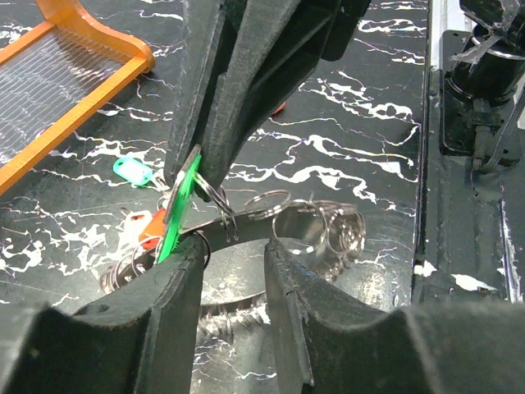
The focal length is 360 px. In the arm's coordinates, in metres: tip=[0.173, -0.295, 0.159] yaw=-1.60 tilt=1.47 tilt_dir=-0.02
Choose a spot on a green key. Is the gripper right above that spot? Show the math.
Green key: at (180, 206)
Where the gripper would land: (232, 242)
Gap right in the picture ≈ -0.013 m
Gap up in the picture ≈ -0.009 m (measured in the arm's xy plane; from this camera angle, the point appears above the landing spot)
Picture right, in the arm's axes = (cos(yaw), sin(yaw)) = (cos(-1.60), sin(-1.60)) = (-0.029, -1.000)
Picture up, in the arm's axes = (-sin(yaw), cos(yaw)) = (1.000, -0.029)
Move = gap right * picture right + gap up * picture up = -0.013 * (-0.029, -1.000) + (-0.009) * (1.000, -0.029) = (-0.009, 0.013) m
Target = tip + move = (0.173, -0.295) + (-0.009, 0.013) = (0.164, -0.282) m
Distance to move = sqrt((-0.009)^2 + 0.013^2) = 0.016 m
Lined up (within 0.02 m)? 0.016 < 0.02, so yes
